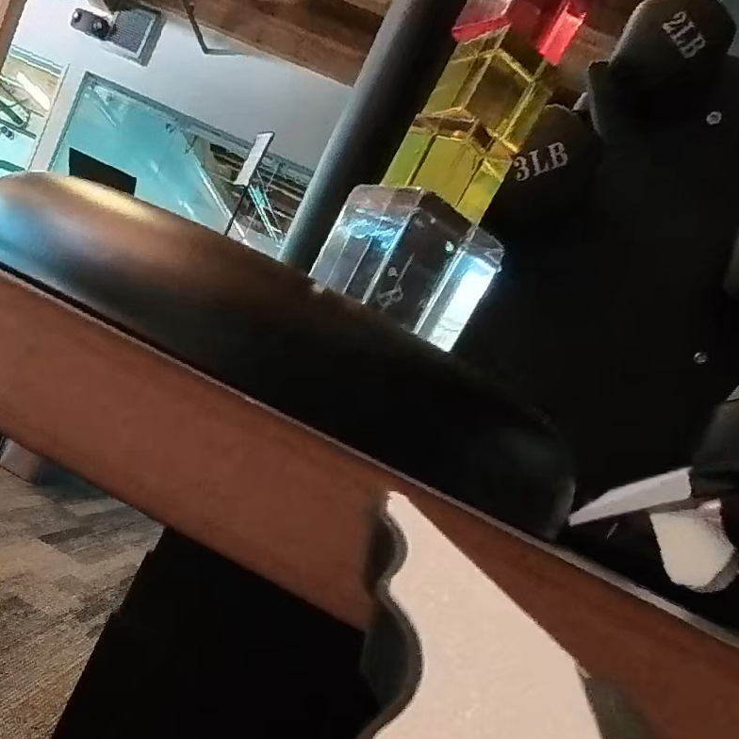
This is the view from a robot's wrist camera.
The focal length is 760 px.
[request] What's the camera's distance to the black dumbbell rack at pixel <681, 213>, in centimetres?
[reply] 54.3
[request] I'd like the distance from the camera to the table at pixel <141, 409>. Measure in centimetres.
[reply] 15.3
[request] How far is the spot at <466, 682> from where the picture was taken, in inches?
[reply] 3.5
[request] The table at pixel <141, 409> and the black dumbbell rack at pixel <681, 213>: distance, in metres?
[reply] 0.452
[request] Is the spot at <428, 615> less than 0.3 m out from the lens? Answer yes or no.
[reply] Yes.
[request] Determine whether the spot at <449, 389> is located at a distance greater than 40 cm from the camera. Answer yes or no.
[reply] No.
